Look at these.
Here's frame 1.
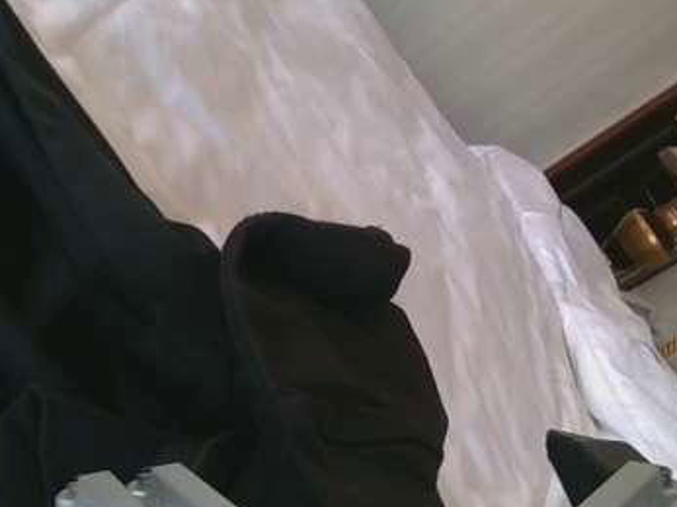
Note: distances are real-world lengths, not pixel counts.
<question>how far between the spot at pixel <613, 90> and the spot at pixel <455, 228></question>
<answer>305 centimeters</answer>
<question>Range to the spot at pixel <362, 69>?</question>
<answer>101 centimeters</answer>
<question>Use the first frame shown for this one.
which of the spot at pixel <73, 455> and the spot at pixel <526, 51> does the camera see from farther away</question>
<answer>The spot at pixel <526, 51></answer>
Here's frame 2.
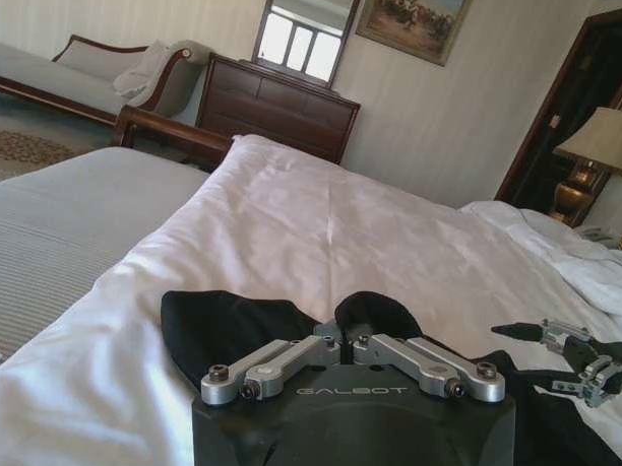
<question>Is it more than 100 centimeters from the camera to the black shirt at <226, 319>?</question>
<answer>No</answer>
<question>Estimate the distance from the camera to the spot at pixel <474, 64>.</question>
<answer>334 centimeters</answer>
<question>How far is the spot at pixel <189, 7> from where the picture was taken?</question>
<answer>319 centimeters</answer>
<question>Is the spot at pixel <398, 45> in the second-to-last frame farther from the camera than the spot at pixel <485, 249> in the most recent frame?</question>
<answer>Yes</answer>
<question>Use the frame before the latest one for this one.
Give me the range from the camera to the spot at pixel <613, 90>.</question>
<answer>362 centimeters</answer>
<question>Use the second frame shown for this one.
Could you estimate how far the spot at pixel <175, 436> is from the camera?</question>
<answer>32 centimeters</answer>
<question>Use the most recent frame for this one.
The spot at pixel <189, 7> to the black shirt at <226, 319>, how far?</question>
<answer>345 centimeters</answer>
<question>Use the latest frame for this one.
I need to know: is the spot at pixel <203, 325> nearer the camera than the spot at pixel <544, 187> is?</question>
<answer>Yes</answer>
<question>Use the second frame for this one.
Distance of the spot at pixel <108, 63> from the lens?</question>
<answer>322 centimeters</answer>
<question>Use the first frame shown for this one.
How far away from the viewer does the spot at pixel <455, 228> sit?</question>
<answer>89 centimeters</answer>
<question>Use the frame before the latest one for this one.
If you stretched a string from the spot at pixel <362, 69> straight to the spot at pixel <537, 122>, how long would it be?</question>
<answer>287 centimeters</answer>
